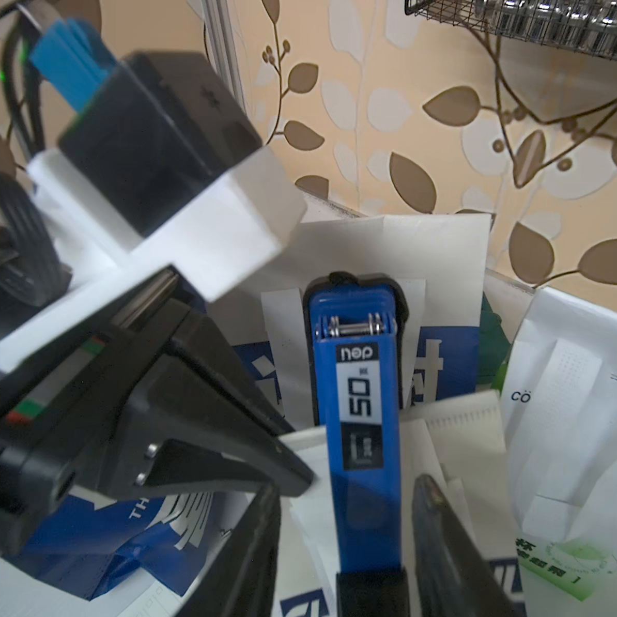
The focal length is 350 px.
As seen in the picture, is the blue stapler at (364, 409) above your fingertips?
Yes.
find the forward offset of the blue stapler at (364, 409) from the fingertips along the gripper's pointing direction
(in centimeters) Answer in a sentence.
The blue stapler at (364, 409) lies ahead of the gripper tips, along the gripper axis, by 1.6 centimetres.
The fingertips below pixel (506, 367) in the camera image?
Yes.
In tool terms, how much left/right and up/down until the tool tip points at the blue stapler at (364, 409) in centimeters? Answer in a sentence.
In the wrist camera view, aligning the jaws with the blue stapler at (364, 409) takes a move of 0.6 centimetres to the right and 1.6 centimetres up.
